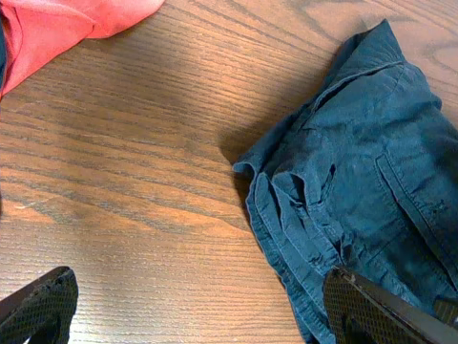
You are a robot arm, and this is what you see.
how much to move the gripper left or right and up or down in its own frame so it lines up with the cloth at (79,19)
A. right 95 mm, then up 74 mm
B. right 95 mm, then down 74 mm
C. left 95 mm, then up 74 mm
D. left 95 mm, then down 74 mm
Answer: C.
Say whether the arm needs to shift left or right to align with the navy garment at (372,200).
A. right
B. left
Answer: A.
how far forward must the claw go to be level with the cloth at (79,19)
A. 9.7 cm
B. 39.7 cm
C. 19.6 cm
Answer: C.
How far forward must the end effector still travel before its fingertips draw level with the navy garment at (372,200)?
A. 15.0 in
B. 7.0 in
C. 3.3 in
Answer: B.
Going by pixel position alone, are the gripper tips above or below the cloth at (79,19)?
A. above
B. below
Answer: B.
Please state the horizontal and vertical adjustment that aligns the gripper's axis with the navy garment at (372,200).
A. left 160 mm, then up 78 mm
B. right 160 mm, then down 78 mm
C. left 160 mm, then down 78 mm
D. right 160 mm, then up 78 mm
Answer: B.
